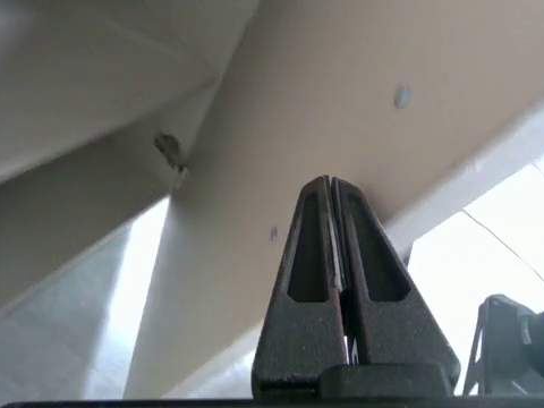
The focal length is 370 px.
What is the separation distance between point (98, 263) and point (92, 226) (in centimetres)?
12.2

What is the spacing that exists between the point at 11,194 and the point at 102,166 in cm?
14.5

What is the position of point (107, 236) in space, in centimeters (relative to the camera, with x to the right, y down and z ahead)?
(-27.2, 5.4, 63.1)

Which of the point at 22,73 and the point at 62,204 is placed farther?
the point at 62,204

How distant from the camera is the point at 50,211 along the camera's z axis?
605 millimetres

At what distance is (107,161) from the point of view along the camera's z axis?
69.8 centimetres

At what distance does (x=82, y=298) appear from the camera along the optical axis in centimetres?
67.1

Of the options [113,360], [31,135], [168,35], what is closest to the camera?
[31,135]

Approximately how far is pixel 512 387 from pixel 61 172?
71.5 centimetres

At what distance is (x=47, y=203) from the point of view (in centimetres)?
60.8

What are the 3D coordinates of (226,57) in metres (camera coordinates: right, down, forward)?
(-0.060, -0.196, 0.497)

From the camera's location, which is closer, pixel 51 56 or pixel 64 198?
pixel 51 56

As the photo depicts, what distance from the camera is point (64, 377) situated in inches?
23.59

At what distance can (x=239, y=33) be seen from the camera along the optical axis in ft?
1.540

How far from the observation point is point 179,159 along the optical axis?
0.631m

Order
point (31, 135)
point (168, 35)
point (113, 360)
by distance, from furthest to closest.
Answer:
point (113, 360) → point (168, 35) → point (31, 135)

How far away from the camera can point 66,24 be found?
45.3 cm

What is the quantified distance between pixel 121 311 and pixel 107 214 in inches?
7.30

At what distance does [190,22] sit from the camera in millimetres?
488

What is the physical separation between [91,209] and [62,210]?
0.041 m

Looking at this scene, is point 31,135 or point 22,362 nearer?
point 31,135

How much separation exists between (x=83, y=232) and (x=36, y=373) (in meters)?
0.224

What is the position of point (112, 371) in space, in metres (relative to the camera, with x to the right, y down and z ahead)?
(-0.268, 0.284, 0.638)
